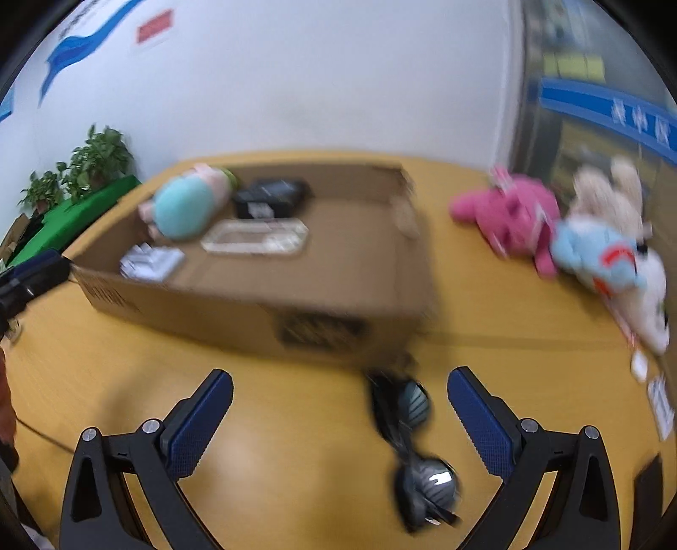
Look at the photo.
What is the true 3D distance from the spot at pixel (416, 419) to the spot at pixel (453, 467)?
5.3 cm.
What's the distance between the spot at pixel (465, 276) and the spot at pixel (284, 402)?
27.5 cm.
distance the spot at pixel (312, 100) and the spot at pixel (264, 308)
86.2 cm.
